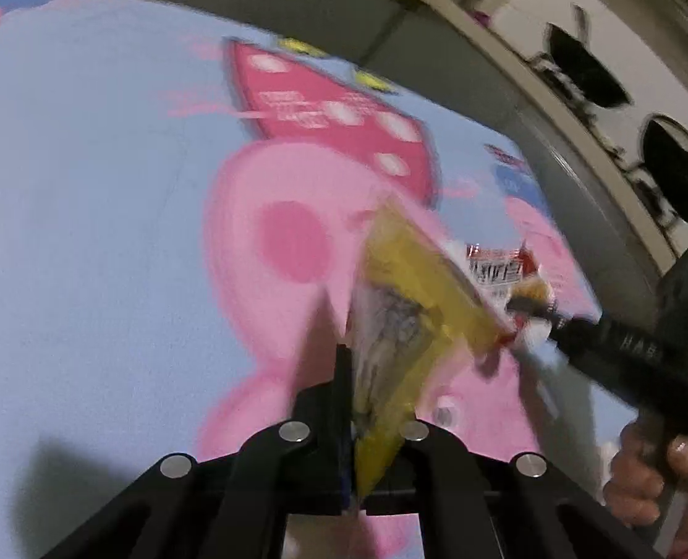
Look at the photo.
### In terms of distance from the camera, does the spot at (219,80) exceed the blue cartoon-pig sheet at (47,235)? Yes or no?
yes

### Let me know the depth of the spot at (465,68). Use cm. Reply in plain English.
The spot at (465,68) appears at a camera distance of 72.5 cm.

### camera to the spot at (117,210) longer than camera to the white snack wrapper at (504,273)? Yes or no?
no

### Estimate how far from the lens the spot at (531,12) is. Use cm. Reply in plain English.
The estimated depth of the spot at (531,12) from the camera is 95.8 cm.

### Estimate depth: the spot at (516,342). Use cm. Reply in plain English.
The depth of the spot at (516,342) is 26.0 cm.

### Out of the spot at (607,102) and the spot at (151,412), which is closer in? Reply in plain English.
Of the spot at (607,102) and the spot at (151,412), nearest the camera position is the spot at (151,412).

